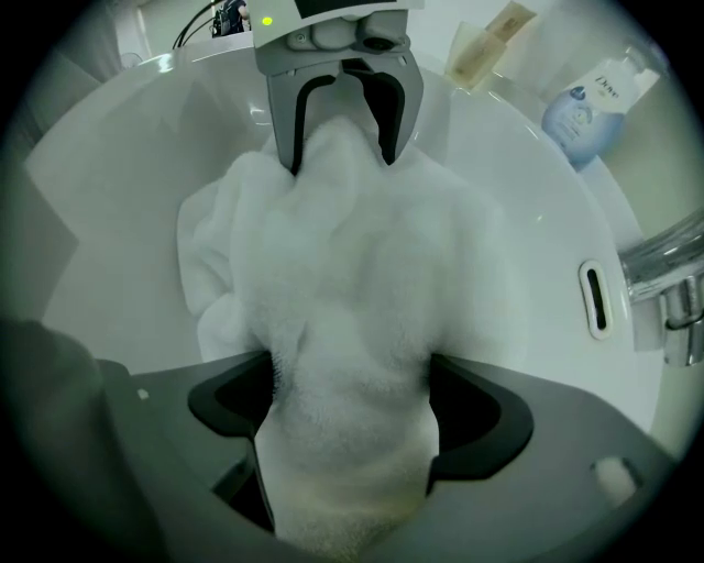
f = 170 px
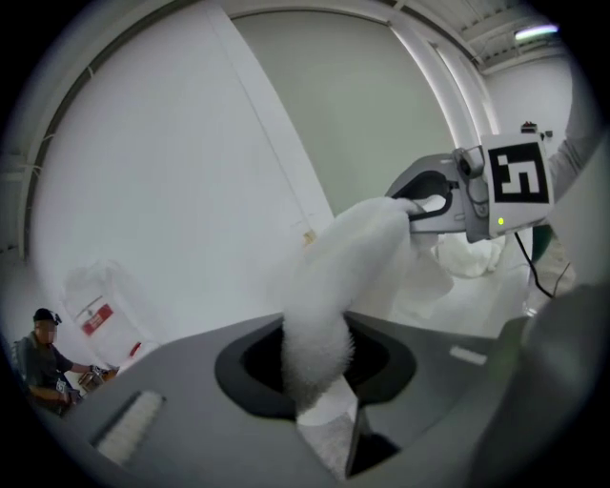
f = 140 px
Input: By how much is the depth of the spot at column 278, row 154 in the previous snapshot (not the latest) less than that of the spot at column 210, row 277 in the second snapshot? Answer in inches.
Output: 12.7 in
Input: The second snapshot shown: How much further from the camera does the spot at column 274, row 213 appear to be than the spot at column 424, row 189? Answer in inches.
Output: ~11.2 in
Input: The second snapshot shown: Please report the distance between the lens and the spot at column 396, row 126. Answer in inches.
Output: ~23.8 in
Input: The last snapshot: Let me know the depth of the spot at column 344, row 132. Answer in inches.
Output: ~21.6 in
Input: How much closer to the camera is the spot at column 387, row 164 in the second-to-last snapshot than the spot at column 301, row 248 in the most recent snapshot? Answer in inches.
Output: 13.3 in
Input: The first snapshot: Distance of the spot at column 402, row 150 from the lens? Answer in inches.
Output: ~5.6 in
